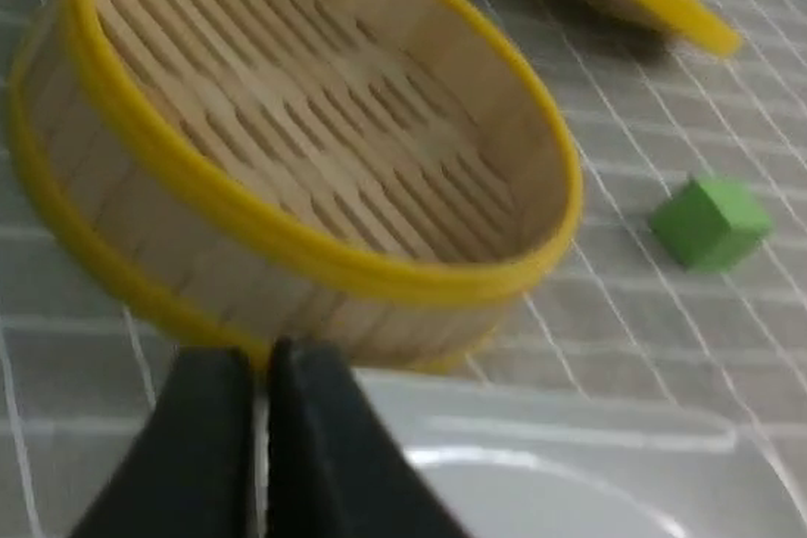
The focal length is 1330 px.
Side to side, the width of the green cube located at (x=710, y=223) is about 4.6 cm.
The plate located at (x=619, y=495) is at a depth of 45.9 cm.
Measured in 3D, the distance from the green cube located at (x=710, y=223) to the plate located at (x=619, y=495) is 16.1 cm.
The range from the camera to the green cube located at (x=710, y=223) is 57.6 cm.
